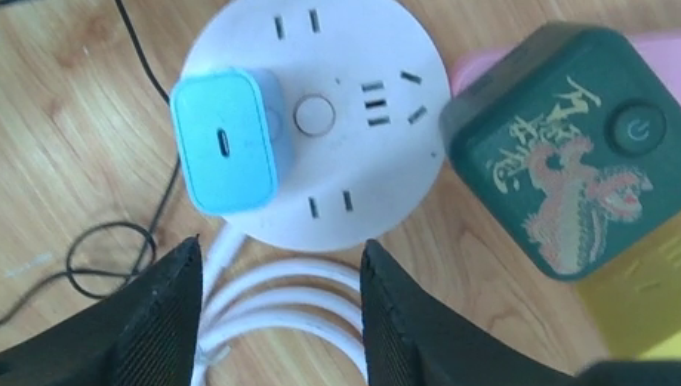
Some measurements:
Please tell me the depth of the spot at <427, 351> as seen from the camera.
Approximately 8.4 cm
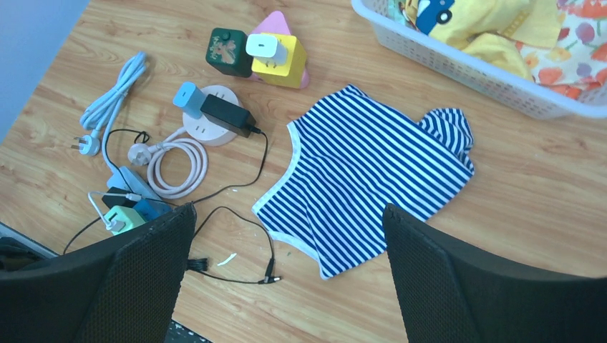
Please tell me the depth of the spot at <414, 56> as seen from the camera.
Approximately 46.7 cm
